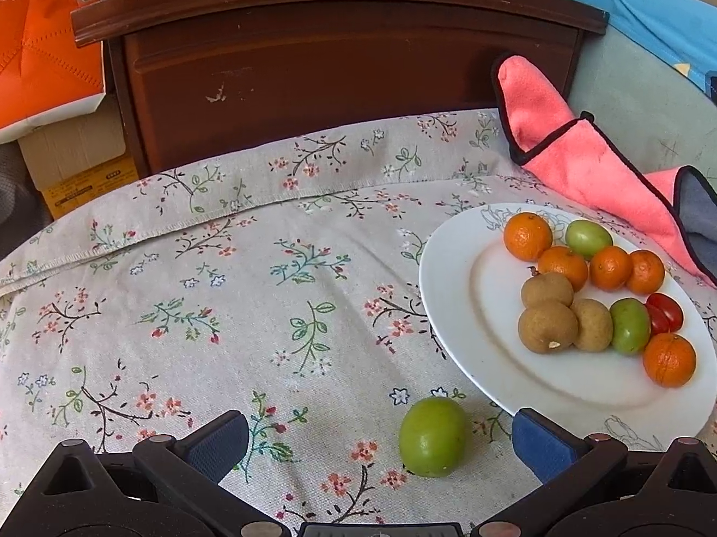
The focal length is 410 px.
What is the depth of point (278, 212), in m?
0.28
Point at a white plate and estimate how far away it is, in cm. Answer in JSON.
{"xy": [451, 288], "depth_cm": 22.0}
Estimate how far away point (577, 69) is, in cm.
37.6
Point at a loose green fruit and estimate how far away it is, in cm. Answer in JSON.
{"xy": [432, 444], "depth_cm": 14.8}
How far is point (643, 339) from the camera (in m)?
0.19
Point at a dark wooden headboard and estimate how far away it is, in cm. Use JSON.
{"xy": [338, 65], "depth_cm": 27.4}
